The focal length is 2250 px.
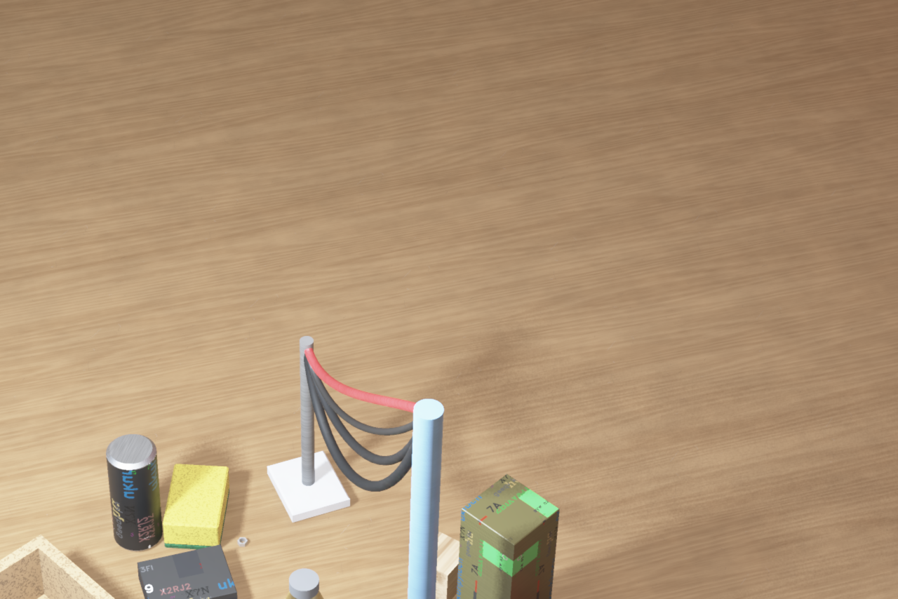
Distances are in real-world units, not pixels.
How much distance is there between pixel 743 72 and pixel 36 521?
1242 mm

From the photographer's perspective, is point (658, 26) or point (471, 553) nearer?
point (471, 553)

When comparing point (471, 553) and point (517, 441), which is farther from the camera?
point (517, 441)

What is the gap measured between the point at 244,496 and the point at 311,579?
292 mm

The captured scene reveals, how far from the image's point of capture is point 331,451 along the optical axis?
7.774 feet

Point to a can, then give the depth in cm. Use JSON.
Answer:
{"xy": [135, 492], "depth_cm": 237.9}

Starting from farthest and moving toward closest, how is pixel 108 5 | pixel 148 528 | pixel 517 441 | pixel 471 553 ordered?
1. pixel 108 5
2. pixel 517 441
3. pixel 148 528
4. pixel 471 553

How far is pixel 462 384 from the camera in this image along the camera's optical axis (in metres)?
2.661

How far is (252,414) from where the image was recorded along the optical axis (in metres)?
2.610

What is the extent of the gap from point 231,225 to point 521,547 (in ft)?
2.645

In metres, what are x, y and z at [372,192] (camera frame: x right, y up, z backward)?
(-0.099, 0.139, -2.930)

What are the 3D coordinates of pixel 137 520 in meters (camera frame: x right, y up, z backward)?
(-0.334, -0.236, -2.408)

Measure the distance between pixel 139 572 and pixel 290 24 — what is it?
1074 mm

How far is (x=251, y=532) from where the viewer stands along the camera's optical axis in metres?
2.472

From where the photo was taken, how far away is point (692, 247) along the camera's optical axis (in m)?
2.866

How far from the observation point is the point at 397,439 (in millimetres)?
2588

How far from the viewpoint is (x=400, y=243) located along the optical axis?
112.32 inches

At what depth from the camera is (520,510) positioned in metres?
2.247
